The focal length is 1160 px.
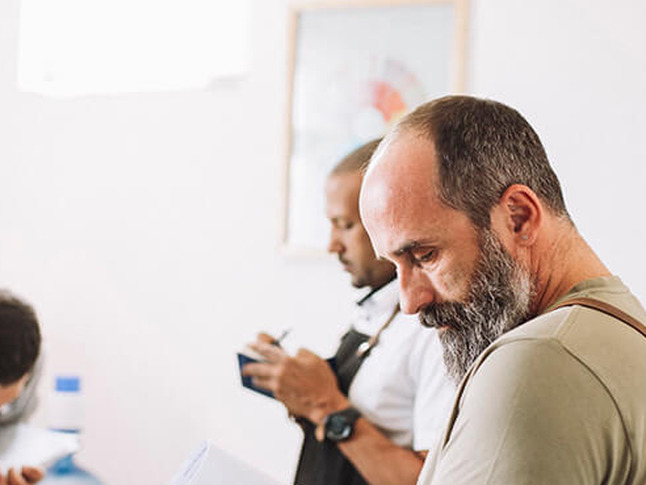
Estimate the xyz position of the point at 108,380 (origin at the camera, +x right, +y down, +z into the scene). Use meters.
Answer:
(-0.70, 0.45, 3.71)

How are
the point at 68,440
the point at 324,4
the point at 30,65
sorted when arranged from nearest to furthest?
the point at 68,440 < the point at 324,4 < the point at 30,65

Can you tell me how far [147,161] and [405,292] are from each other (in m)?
2.29

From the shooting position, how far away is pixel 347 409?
2.40 metres

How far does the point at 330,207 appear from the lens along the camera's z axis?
2.55 meters

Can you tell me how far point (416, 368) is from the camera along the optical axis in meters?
2.33

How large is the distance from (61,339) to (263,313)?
0.80 m

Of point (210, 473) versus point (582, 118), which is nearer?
point (210, 473)

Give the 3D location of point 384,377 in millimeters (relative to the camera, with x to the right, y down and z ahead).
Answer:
(123, 276, 2376)

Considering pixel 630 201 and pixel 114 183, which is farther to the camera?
pixel 114 183

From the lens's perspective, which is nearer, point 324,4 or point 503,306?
point 503,306

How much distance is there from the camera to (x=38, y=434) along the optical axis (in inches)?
110

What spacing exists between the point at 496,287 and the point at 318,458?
111cm

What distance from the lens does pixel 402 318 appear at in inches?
94.0

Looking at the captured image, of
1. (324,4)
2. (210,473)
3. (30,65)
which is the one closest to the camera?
(210,473)

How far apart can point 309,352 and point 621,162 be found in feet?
3.24

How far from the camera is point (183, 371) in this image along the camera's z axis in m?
3.59

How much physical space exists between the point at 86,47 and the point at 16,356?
5.70ft

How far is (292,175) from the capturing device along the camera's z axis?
11.1 feet

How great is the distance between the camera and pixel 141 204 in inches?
145

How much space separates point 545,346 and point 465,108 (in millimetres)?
335

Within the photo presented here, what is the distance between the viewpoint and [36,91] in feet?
12.7

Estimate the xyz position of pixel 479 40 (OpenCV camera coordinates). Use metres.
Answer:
(0.41, -0.53, 3.13)
